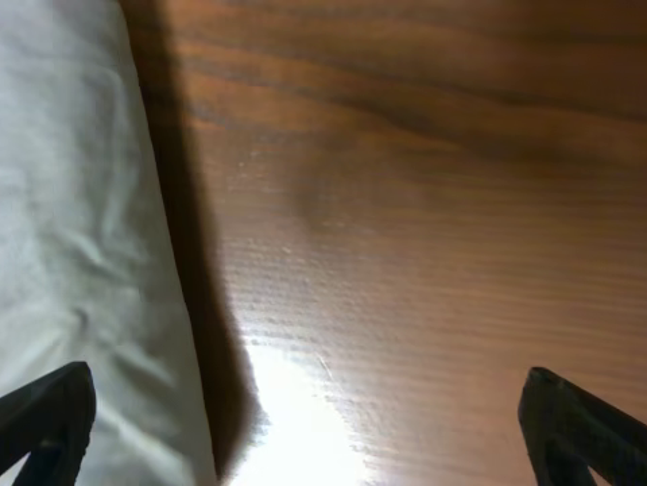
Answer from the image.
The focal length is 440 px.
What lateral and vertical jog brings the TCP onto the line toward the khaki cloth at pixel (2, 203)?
left: 135mm, up: 7mm
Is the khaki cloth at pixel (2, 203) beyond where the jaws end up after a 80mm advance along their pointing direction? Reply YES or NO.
YES
